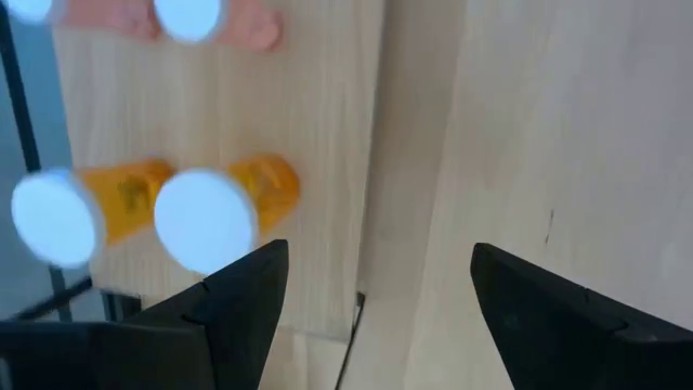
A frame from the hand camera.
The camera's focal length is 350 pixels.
**With respect to the gripper, is the white cap at [206, 217] located on the left or on the right? Tell me briefly.**
Should be left.

**How far does the camera sit from the white cap at [206, 217]? Tell me briefly.**
It's 5.5 inches away.

